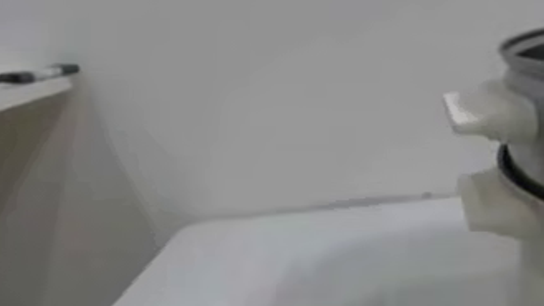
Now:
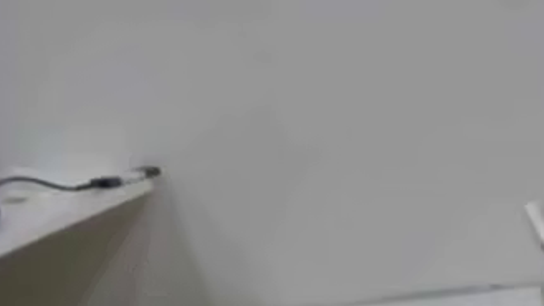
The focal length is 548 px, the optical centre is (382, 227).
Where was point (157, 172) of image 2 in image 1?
[76, 70]
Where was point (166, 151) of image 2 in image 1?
[82, 46]
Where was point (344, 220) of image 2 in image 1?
[276, 126]
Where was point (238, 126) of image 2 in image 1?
[162, 21]
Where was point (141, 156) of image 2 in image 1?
[54, 53]
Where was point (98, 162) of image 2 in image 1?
[7, 59]
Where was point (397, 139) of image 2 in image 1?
[331, 42]
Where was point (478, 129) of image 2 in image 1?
[413, 34]
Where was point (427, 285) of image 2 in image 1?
[360, 193]
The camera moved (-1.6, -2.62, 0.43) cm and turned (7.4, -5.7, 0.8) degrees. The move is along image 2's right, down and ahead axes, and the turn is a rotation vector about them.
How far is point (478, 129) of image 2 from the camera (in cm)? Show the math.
Match in image 1: (413, 34)
Lens distortion: small
With the camera's turn undone = (413, 34) rotated by (-7.4, 5.7, -0.8) degrees = (464, 108)
Disparity in y = 108 − 129 = -21 px
Pixels from centre = 108 − 227 = -119 px
Depth = (focal length × move down − pixels from centre × move ahead) / disparity = (548 × (-2.62) − (-119) × 0.43) / (-21) = (-1435.76 − (-51.17)) / (-21) = -1384.59 / (-21) = 65.9 cm
